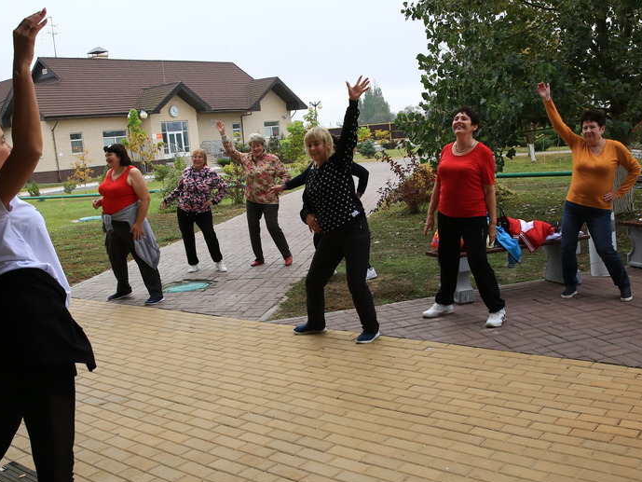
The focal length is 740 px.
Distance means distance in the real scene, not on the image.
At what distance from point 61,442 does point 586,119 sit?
19.5ft

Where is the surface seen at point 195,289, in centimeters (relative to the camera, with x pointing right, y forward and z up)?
(-165, 962, -64)

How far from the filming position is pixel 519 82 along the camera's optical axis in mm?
10082

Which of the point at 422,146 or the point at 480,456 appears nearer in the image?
the point at 480,456

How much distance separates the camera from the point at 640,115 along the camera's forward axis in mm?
10613

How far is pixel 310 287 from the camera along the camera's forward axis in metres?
6.70

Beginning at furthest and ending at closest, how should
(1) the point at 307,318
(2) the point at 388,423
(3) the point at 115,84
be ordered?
1. (3) the point at 115,84
2. (1) the point at 307,318
3. (2) the point at 388,423

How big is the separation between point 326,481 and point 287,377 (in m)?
1.84

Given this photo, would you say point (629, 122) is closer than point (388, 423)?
No

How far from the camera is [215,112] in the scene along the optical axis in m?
51.1

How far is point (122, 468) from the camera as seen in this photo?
4.28 metres

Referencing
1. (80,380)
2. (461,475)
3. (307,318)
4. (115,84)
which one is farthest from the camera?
(115,84)

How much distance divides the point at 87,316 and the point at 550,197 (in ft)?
34.7

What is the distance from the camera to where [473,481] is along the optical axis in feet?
12.4

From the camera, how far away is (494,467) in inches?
155

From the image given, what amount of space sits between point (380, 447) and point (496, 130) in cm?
708

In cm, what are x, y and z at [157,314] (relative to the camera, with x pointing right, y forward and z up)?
(-186, 835, -84)

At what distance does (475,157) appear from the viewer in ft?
21.4

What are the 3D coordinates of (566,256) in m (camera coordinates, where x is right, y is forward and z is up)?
(2.45, 7.35, -0.16)

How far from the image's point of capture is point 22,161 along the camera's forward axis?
2.64 m

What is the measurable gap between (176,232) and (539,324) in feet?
34.9

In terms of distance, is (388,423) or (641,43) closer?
(388,423)

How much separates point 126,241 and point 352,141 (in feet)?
12.3
